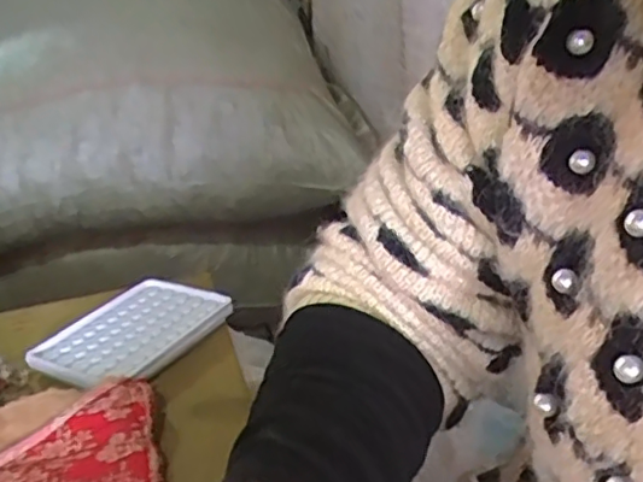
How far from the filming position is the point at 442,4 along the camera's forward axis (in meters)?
1.324

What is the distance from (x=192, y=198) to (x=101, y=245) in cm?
19.6

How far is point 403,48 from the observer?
4.455 feet

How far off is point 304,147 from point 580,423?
43.46 inches

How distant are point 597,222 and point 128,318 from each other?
40.1 centimetres

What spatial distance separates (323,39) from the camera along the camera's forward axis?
1683 millimetres

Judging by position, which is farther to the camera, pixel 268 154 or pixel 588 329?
pixel 268 154

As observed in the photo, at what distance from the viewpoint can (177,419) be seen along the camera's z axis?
0.436 meters

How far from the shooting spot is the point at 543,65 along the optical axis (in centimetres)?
22.1

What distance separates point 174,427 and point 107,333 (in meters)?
0.119

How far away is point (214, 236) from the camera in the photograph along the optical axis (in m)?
1.404

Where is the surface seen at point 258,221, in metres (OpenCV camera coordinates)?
(-0.128, -0.040, 1.385)

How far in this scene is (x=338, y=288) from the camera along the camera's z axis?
0.344 m

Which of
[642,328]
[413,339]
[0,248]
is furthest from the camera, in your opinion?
[0,248]

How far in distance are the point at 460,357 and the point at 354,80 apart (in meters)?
1.253

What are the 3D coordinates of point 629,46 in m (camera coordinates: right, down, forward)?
(0.095, -0.060, 0.213)

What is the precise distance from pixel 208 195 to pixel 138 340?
799 millimetres

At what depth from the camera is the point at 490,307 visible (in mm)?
311

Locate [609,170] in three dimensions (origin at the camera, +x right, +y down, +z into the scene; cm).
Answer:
(9.0, -2.2, 21.6)

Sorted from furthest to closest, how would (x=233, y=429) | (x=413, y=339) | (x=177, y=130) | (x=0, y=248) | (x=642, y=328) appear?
(x=177, y=130)
(x=0, y=248)
(x=233, y=429)
(x=413, y=339)
(x=642, y=328)

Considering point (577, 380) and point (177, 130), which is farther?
point (177, 130)

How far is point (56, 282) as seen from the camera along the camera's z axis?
1303 mm

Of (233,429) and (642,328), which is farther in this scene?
(233,429)
